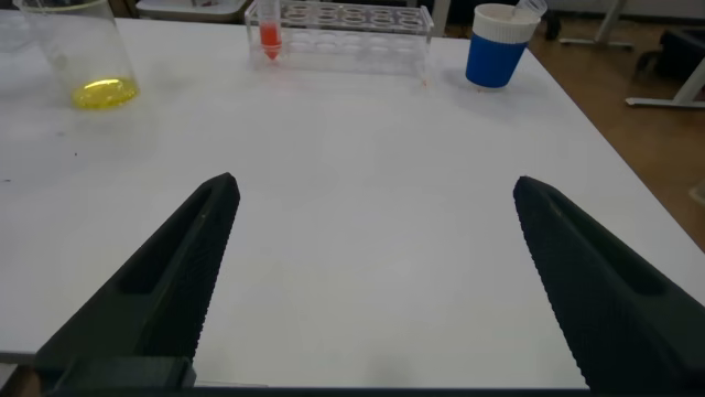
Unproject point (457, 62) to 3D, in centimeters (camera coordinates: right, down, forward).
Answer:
(16.6, -21.5, 54.7)

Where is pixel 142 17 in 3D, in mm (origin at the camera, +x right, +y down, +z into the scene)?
(-1155, -1031, 1974)

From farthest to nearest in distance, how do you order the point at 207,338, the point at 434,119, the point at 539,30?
the point at 539,30, the point at 434,119, the point at 207,338

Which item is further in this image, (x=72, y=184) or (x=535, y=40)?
(x=535, y=40)

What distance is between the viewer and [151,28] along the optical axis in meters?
0.597

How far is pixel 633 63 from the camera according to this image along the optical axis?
2.498m

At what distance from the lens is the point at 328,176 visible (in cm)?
34.2

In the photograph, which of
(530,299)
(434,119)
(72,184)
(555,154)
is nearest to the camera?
(530,299)

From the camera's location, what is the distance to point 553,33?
2.708 meters

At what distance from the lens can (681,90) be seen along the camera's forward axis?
1.963 m

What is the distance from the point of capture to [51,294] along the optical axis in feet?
0.790

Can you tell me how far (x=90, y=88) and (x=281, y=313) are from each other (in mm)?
350

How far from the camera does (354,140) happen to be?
0.386m

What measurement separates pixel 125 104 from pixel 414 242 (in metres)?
0.377

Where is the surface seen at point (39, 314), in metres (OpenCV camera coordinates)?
(-0.202, 0.073, 0.230)

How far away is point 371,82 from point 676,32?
9.264 feet

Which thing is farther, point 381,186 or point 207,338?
point 381,186

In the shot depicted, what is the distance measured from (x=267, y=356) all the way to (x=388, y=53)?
40.9 centimetres

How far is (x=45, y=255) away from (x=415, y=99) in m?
0.403

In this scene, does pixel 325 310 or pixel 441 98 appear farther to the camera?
pixel 441 98

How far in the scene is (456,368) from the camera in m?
0.219

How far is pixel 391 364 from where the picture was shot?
8.64 inches

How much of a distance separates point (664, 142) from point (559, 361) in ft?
7.059
